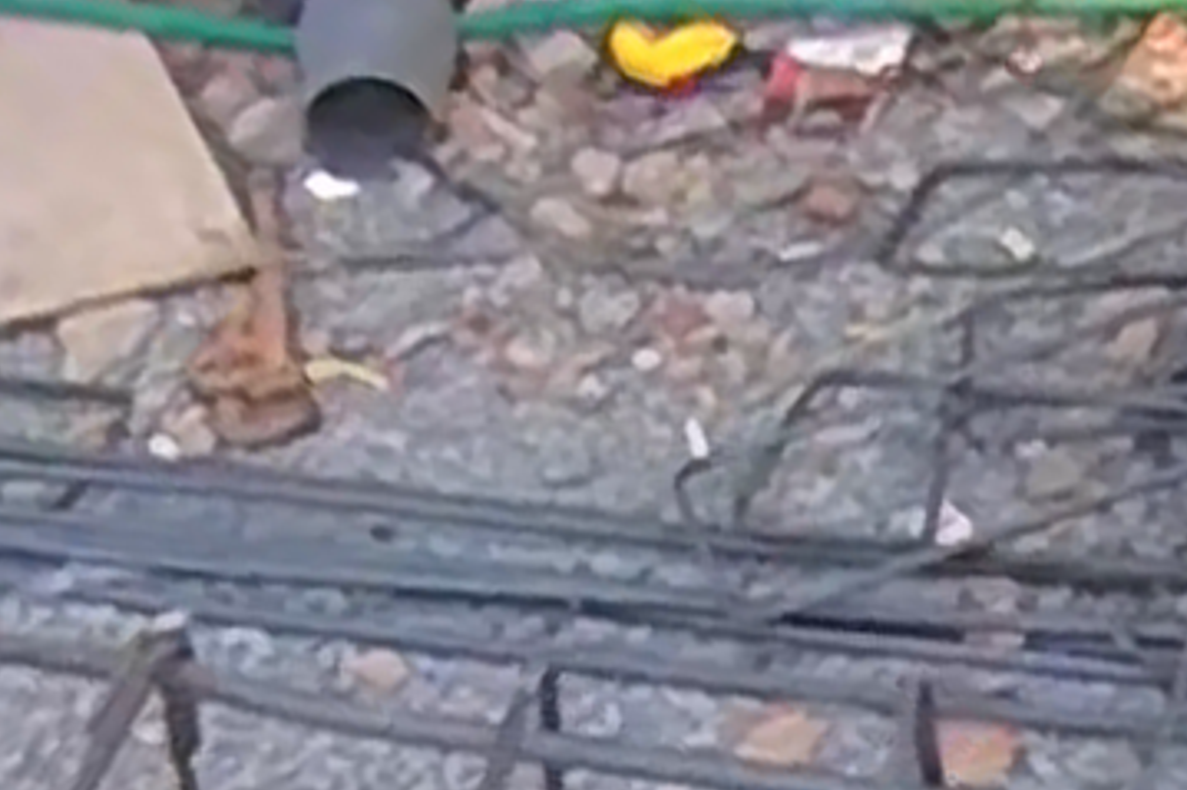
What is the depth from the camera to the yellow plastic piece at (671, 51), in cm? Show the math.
Edges: (605, 53), (737, 51)
True size parallel to the image plane ~ 8.4 cm
Size in pixels = sqrt((737 - 605)**2 + (53 - 51)**2) = 132 px
Focal length ~ 2540 px
Distance from the camera = focal length * true size / size in pixels = 2540 * 8.4 / 132 = 161.6 cm
